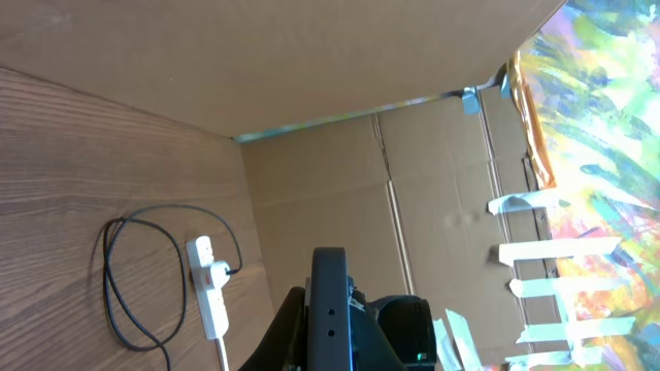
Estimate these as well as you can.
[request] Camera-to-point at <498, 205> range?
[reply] 97.3 cm
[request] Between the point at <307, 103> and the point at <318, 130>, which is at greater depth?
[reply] the point at <318, 130>
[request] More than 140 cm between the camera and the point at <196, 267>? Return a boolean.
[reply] false
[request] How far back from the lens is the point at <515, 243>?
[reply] 96.7 cm
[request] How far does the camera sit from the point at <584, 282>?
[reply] 94.7 cm
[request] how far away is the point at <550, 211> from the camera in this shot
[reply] 95.6 cm
